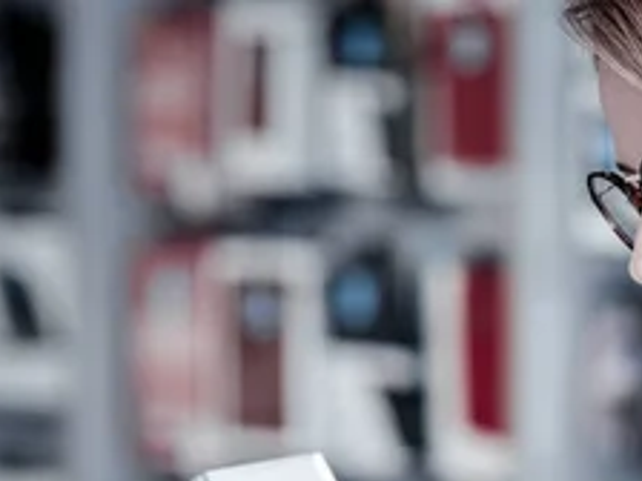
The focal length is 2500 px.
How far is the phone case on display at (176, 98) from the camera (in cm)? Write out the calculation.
Edges: (179, 6), (186, 215)
Physical size ≈ 35.2 cm
Apparent size = √((186 - 179)² + (215 - 6)²) = 209 px
Distance = focal length × physical size / apparent size = 2500 × 35.2 / 209 = 421.1 cm
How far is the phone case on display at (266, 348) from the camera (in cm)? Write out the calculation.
Edges: (266, 237), (266, 456)
Physical size ≈ 36.3 cm
Apparent size = 456 - 237 = 219 px
Distance = focal length × physical size / apparent size = 2500 × 36.3 / 219 = 414.4 cm
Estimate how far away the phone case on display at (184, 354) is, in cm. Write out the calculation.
Edges: (167, 240), (174, 467)
Physical size ≈ 38.6 cm
Apparent size = √((174 - 167)² + (467 - 240)²) = 227 px
Distance = focal length × physical size / apparent size = 2500 × 38.6 / 227 = 425.1 cm
